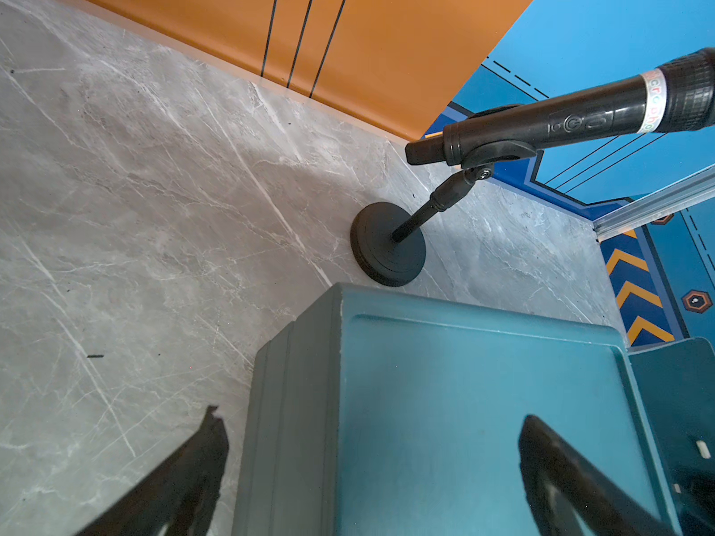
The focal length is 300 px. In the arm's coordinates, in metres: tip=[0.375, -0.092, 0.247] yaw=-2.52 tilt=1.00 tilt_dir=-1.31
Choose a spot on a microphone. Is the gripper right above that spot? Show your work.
Microphone: at (714, 86)
Spot straight below the gripper: (363, 431)
Error right in the picture ≈ 0.181 m
Error up in the picture ≈ 0.169 m
Picture right, in the arm's axes = (cos(yaw), sin(yaw)) = (cos(-2.52), sin(-2.52)) = (-0.813, -0.582)
Picture up, in the arm's axes = (-sin(yaw), cos(yaw)) = (0.582, -0.813)
Move = error right * picture right + error up * picture up = 0.181 * (-0.813, -0.582) + 0.169 * (0.582, -0.813) = (-0.049, -0.243) m
New position = tip + move = (0.375, -0.092) + (-0.049, -0.243) = (0.326, -0.335) m
Length of the move = sqrt((-0.049)^2 + (-0.243)^2) = 0.248 m
Lined up (within 0.02 m)? 0.248 >= 0.02, so no
